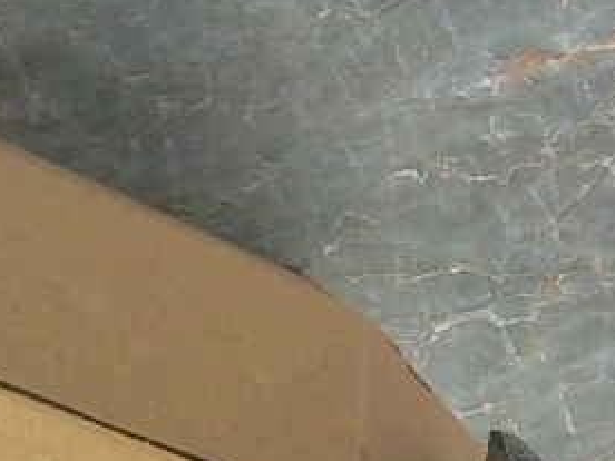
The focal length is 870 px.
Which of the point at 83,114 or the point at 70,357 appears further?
the point at 83,114

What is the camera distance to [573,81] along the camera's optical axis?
1.177 ft

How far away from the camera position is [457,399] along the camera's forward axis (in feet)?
1.146

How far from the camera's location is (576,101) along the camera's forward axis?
35.8cm

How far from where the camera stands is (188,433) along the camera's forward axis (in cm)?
11.8

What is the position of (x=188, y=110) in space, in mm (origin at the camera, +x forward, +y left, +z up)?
(345, 44, 44)

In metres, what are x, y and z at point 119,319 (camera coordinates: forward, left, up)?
(0.132, 0.027, -0.013)

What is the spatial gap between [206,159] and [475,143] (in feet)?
0.350

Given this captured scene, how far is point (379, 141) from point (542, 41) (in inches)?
3.12

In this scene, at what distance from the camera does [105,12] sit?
34.4cm

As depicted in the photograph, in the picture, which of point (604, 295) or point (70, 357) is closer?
point (70, 357)

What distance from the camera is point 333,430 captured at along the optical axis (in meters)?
0.127

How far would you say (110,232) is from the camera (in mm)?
149

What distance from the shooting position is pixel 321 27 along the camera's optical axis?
351mm

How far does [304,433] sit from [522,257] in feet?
0.810

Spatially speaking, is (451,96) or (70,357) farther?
(451,96)

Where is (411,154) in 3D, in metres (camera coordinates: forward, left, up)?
(0.352, -0.042, 0.030)

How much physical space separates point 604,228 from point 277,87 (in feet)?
0.477

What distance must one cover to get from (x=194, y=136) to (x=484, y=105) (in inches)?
4.52

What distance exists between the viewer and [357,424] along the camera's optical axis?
131 mm

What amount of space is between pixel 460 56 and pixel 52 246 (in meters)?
0.247
